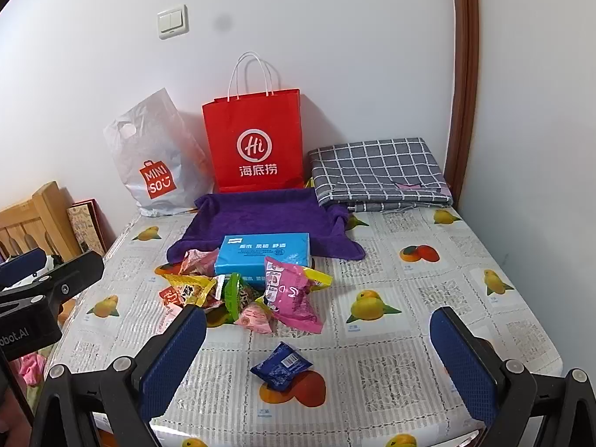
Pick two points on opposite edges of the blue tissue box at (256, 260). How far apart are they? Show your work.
Real span: about 15.7 cm
Edge pixels: (215, 262), (310, 258)
Span in pixels = sqrt((310 - 215)^2 + (262 - 258)^2) = 95 px
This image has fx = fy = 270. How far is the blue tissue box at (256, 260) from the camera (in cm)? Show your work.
Distance from the camera = focal length * real span / span in pixels = 270 * 15.7 / 95 = 44.6 cm
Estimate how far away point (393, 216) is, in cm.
61.9
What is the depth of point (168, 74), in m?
0.57
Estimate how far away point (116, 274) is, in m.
0.47
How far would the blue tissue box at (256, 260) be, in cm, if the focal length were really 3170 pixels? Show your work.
Distance from the camera = focal length * real span / span in pixels = 3170 * 15.7 / 95 = 523.9 cm
